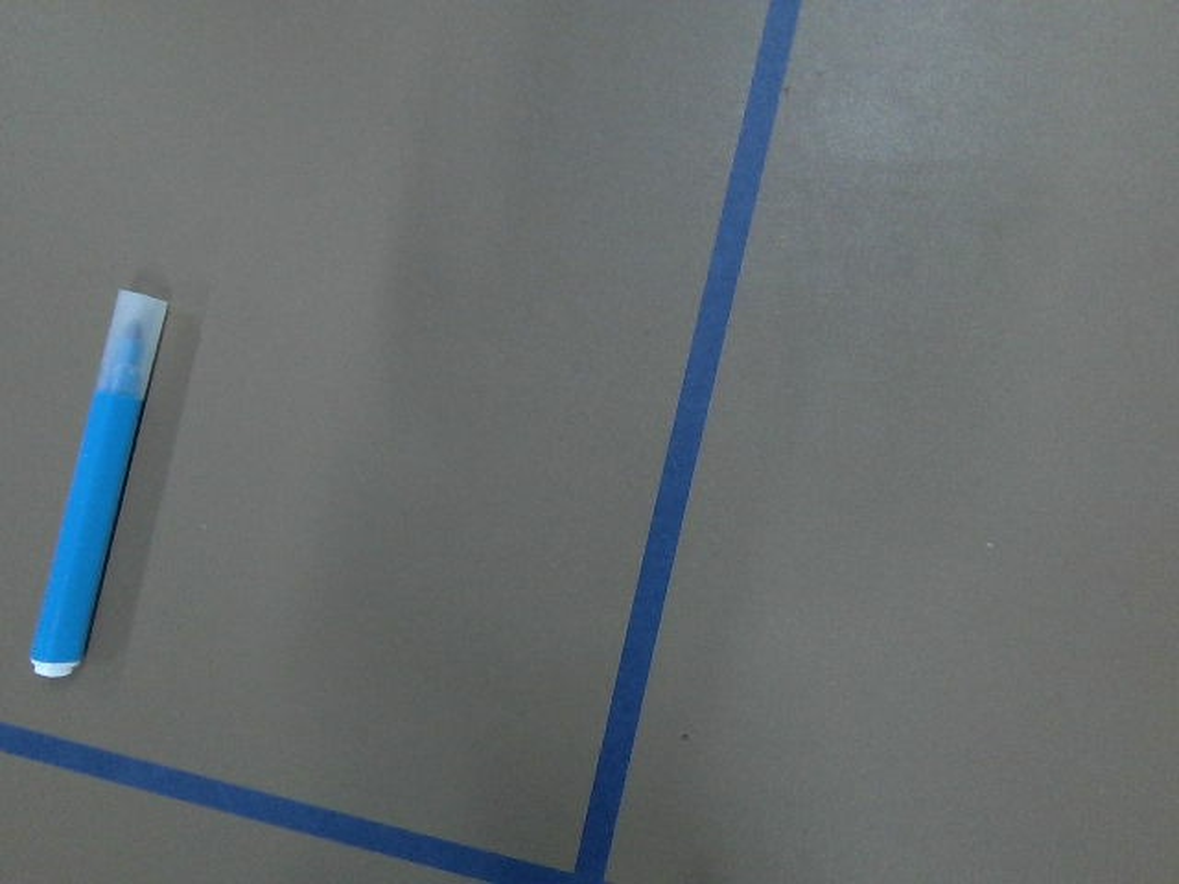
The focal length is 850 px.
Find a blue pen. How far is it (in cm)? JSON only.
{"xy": [137, 323], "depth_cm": 28.8}
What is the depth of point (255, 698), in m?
0.290
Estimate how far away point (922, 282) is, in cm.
27.5
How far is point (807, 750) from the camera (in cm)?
27.3
